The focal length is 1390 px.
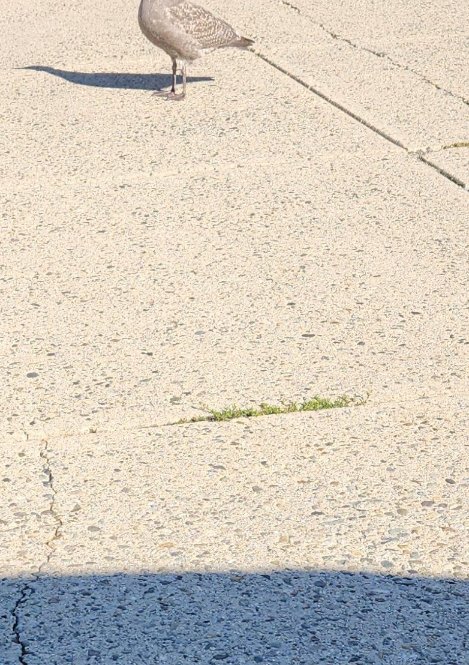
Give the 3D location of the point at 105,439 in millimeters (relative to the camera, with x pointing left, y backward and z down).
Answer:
(346, -3732, 286)

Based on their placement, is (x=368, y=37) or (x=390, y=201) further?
(x=368, y=37)

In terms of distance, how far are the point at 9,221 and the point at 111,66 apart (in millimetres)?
2386

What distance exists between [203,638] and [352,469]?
770mm

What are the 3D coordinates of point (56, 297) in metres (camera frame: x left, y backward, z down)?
(0.59, -4.58, -0.11)

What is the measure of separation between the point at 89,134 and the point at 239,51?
1.74 metres

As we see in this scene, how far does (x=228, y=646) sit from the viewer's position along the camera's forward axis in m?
2.95

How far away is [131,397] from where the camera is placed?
394 centimetres

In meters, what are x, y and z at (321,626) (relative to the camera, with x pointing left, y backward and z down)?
(-0.19, -3.01, 0.63)

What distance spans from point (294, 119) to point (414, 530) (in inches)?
133

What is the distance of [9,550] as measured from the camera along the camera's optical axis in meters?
3.27

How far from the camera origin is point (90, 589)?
3130 mm

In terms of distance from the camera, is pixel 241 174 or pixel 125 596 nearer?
pixel 125 596

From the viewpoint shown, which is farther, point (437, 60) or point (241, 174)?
point (437, 60)

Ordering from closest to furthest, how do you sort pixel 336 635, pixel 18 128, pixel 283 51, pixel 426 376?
pixel 336 635 → pixel 426 376 → pixel 18 128 → pixel 283 51

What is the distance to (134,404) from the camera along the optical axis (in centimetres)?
390

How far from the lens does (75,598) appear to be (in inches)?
122

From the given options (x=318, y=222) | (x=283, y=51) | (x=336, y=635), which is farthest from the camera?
(x=283, y=51)

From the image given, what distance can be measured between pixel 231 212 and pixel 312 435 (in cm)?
174

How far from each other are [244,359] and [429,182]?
1.71 m

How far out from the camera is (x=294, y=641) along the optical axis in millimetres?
2960

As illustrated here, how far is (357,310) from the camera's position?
4.45m

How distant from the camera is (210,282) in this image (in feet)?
15.3
